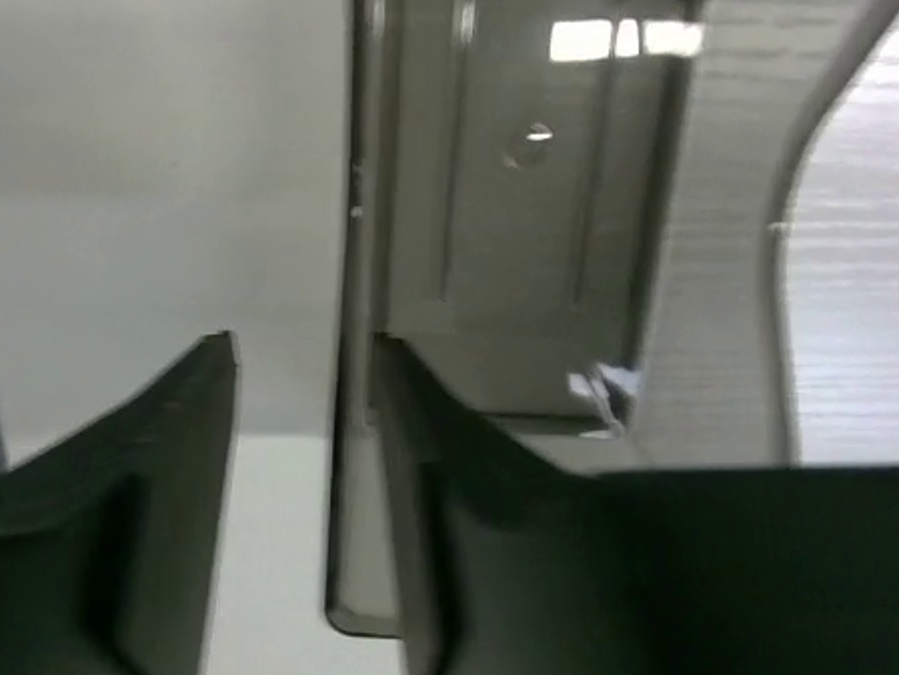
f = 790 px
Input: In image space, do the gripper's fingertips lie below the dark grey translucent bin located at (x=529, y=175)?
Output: yes
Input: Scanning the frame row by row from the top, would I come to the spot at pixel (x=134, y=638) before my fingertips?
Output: no
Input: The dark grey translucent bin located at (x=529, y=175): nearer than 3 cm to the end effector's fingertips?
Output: no
